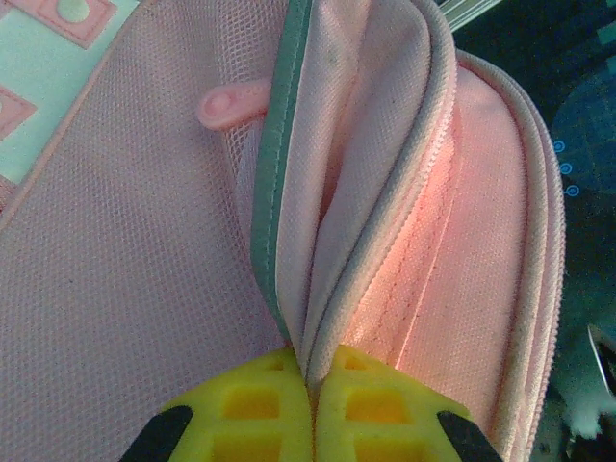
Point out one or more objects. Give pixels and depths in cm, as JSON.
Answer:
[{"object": "student bag", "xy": [144, 289], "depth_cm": 11.6}]

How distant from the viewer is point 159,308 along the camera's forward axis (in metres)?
0.113

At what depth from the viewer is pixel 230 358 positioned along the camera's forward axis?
0.107 m

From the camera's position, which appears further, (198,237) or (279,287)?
(198,237)

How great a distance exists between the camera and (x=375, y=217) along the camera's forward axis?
7.6 cm

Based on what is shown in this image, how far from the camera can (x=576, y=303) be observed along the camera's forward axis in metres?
0.624

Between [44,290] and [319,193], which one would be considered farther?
[44,290]

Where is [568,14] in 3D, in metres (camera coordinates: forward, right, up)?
(0.539, 0.378, 0.313)

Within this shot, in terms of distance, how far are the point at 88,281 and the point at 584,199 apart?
68.7 centimetres

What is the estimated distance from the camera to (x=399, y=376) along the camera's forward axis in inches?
2.91

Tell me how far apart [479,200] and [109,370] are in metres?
0.117

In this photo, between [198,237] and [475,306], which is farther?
[198,237]

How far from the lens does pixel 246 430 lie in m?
0.058

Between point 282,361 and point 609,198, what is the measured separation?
669mm

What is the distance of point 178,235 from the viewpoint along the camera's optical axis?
4.73 inches

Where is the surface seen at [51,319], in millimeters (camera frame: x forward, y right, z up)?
(115, -80, -28)

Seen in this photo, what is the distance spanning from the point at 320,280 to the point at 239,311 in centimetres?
4.1

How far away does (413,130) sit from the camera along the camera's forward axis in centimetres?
7.9
